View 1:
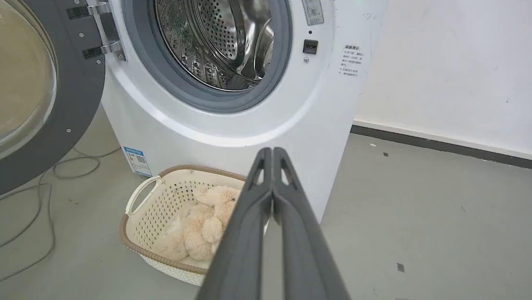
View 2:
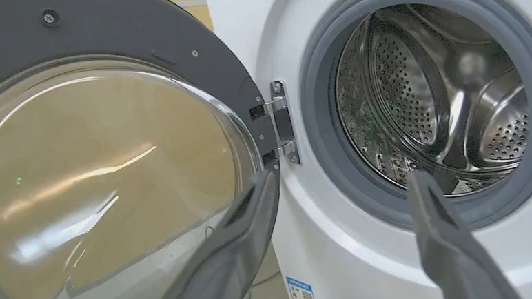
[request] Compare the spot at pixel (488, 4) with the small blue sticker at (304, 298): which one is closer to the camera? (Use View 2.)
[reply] The spot at pixel (488, 4).
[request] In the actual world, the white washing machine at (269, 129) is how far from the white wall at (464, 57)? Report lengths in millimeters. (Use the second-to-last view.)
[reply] It comes to 722 millimeters.
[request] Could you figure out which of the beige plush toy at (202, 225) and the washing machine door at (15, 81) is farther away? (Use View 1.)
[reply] That would be the beige plush toy.
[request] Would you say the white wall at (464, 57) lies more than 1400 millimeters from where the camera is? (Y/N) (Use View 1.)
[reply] N
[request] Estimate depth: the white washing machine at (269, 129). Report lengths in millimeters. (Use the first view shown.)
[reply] Close to 512 millimeters.
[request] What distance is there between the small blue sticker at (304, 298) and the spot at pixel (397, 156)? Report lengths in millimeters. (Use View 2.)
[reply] It's about 396 millimeters.
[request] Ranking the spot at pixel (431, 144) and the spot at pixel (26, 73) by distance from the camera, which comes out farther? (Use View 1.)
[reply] The spot at pixel (431, 144) is further.
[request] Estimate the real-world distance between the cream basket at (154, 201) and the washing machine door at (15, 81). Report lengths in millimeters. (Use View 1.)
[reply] Roughly 354 millimeters in a straight line.
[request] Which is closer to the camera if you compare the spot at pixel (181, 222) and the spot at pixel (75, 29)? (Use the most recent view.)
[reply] I'd say the spot at pixel (75, 29).
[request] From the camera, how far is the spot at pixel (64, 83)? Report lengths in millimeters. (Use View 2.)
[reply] Estimated at 412 millimeters.
